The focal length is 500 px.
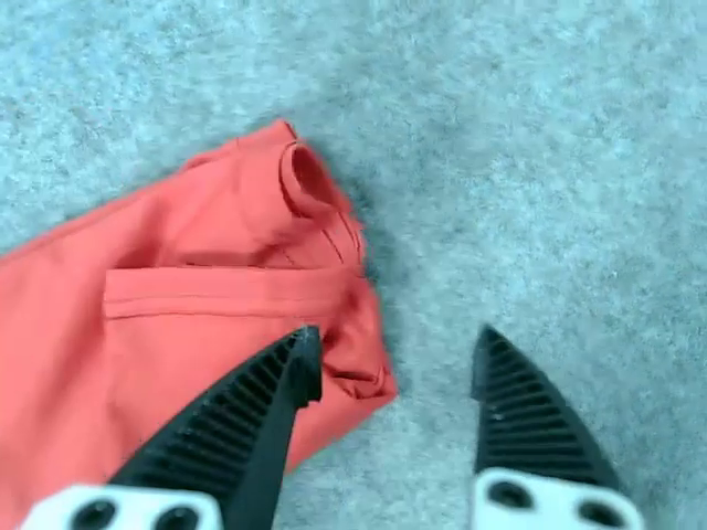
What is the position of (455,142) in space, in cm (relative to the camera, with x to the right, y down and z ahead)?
(4.9, -4.9, 21.4)

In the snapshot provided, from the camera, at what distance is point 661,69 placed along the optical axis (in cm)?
22.4

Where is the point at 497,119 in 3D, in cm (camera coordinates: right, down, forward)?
(6.7, -6.0, 21.6)

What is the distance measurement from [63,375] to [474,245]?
0.174 metres

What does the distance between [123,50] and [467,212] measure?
0.156 m

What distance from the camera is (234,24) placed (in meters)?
0.208

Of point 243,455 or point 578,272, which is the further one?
point 578,272

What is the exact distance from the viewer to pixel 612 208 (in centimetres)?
22.1

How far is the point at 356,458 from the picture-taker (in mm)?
210

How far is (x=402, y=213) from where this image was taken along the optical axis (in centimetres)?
21.2

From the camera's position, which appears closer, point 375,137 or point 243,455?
point 243,455

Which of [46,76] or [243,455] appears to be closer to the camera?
[243,455]

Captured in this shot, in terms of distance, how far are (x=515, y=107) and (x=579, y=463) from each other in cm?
16.7

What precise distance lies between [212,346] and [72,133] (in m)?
0.102

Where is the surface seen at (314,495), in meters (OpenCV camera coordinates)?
(-0.011, 0.097, 0.208)

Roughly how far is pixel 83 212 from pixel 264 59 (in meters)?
0.096

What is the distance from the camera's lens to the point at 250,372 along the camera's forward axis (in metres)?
0.106

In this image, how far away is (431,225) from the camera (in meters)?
0.214

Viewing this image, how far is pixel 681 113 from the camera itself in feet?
0.737

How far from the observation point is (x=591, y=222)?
220 millimetres

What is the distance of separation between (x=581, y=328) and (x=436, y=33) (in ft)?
0.463
